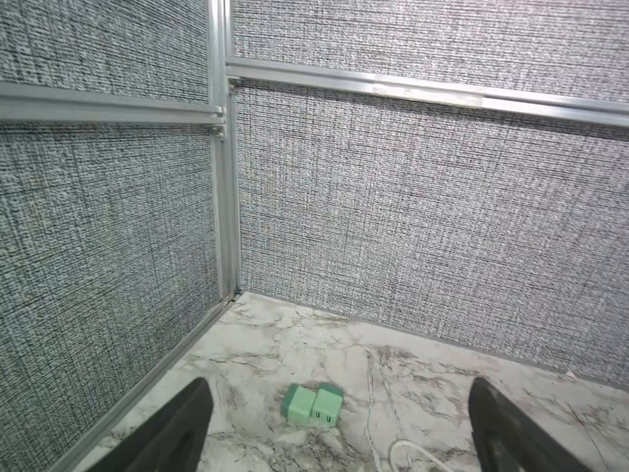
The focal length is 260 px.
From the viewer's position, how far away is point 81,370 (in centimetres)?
40.5

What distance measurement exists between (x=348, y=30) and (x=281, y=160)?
256 mm

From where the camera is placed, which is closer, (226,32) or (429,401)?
(429,401)

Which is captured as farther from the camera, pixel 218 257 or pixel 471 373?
pixel 218 257

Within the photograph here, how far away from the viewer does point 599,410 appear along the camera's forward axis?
1.417 ft

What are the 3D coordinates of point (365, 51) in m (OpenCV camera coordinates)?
(0.093, -0.306, 0.466)

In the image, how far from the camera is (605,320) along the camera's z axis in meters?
0.481

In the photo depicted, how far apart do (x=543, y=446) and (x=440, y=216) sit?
1.675 ft

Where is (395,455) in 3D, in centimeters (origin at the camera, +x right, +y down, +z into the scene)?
(11.5, 28.9, 35.9)

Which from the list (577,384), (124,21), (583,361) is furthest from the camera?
(583,361)

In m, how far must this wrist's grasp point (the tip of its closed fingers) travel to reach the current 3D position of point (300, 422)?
0.363

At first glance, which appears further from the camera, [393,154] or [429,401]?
[393,154]

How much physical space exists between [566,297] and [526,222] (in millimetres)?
173

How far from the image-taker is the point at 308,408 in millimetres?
391

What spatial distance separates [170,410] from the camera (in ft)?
0.258

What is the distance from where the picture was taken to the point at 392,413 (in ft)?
1.348

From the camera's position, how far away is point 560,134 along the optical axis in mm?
420

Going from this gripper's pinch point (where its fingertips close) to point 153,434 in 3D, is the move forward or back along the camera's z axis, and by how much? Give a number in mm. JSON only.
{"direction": "back", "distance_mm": 23}

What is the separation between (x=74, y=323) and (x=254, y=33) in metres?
0.532

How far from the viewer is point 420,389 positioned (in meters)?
0.451

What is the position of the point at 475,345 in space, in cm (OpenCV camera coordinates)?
(35.6, 22.7, 55.0)

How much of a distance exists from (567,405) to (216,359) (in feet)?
2.097

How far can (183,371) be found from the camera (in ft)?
1.509

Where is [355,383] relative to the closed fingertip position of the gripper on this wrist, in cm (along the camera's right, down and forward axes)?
(6.7, 19.1, 36.1)

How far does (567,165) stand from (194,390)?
0.611m

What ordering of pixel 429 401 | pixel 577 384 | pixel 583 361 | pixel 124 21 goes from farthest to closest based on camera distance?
pixel 583 361 > pixel 577 384 > pixel 429 401 > pixel 124 21

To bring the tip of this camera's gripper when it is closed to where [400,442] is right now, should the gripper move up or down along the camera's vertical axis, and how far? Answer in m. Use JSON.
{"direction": "down", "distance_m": 0.230}
